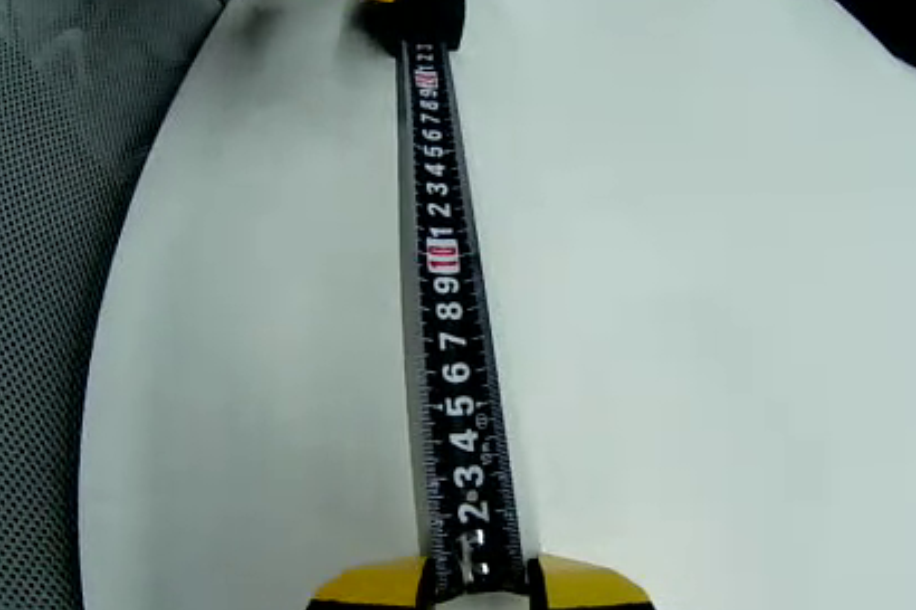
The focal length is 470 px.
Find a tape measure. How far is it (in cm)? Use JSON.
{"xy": [465, 474], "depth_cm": 12.0}
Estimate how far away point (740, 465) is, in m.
0.135
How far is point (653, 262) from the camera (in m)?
0.164
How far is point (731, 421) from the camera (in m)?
0.141
